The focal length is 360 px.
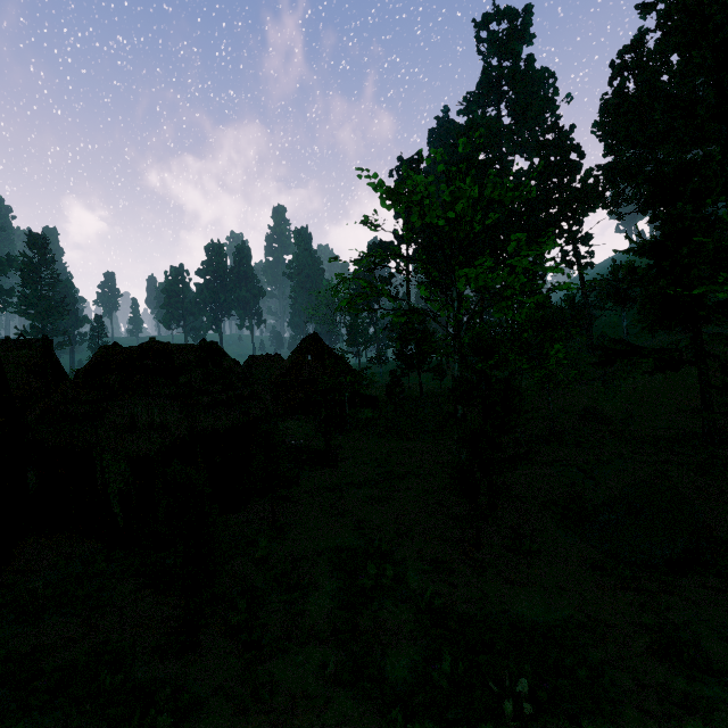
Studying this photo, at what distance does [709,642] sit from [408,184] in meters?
13.5

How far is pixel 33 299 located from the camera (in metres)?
74.9

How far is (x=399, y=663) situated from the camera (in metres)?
6.66

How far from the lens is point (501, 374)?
46.7 m

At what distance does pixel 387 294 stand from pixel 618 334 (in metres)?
52.2

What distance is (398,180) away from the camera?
62.8 m

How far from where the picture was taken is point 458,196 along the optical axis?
14.0 meters

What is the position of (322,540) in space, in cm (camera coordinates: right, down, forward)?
(-130, 554, 1139)

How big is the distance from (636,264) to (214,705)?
97.0 meters

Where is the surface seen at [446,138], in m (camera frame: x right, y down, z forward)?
(16.62, -45.52, 73.38)

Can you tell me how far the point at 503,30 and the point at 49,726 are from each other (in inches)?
3661

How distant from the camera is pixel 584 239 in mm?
42250

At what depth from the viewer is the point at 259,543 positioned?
34.7 feet

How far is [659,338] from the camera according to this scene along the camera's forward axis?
128ft

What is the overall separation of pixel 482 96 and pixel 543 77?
11.0 meters

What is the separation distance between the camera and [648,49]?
114ft

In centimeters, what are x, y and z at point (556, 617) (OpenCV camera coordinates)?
(398, 523, 752)
